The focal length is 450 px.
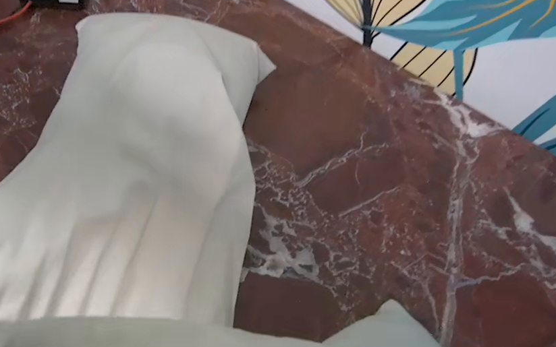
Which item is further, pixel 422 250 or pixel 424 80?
pixel 424 80

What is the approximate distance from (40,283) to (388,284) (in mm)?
255

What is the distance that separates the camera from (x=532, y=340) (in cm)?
38.8

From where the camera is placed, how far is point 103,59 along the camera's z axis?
0.311 meters

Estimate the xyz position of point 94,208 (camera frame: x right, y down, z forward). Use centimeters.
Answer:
(-11.2, 1.9, 26.4)

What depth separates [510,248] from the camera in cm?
42.8

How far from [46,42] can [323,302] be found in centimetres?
34.4

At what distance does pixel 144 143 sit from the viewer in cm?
28.7

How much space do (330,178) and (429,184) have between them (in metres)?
0.092

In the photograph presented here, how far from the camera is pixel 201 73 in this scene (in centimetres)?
30.2

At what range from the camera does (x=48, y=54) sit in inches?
16.28

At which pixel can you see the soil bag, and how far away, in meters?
[142, 155], 0.286 meters

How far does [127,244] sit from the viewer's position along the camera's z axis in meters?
0.283

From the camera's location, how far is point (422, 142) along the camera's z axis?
1.537 ft

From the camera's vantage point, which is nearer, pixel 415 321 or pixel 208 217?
pixel 208 217

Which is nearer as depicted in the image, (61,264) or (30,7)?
(61,264)

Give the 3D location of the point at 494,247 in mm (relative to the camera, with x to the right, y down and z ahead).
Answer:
(175, 54, 424)

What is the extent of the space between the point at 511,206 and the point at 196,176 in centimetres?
30.1
